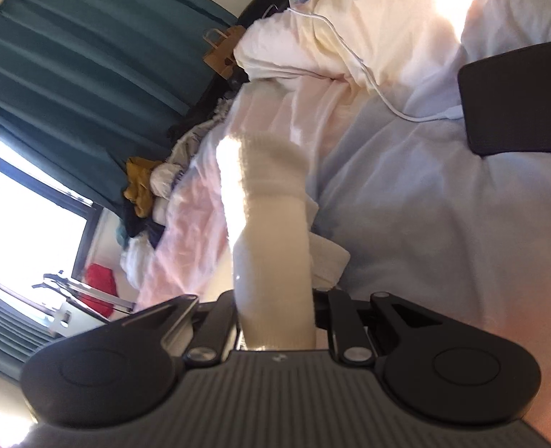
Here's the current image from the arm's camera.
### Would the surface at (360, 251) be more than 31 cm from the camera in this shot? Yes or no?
No

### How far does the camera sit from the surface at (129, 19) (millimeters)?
1081 mm

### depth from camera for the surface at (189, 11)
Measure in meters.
1.238 m

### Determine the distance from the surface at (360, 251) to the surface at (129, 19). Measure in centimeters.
181.8 cm

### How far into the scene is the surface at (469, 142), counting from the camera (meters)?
0.155 m

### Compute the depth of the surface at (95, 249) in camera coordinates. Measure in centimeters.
138.1 cm

